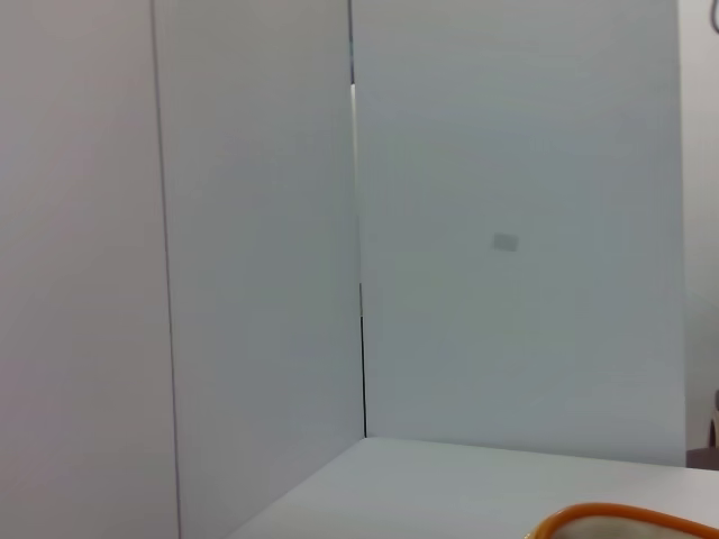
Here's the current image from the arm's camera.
am i right that the spot at (147, 425) is further from camera than the spot at (57, 343)
Format: JSON
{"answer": true}

Which is farther out, the spot at (198, 515) or the spot at (656, 374)? Format: JSON
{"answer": "spot at (656, 374)"}

Now determine: the spot at (545, 78) or the spot at (251, 198), which is farther from the camera? Format: JSON
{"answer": "spot at (545, 78)"}

How far does the spot at (153, 326) lie from the point of view of this shot (inches)? Format: JSON
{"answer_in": 22.2}

How far off is the spot at (198, 515) from the spot at (147, 425) (inches)? Format: JSON
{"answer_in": 4.5}

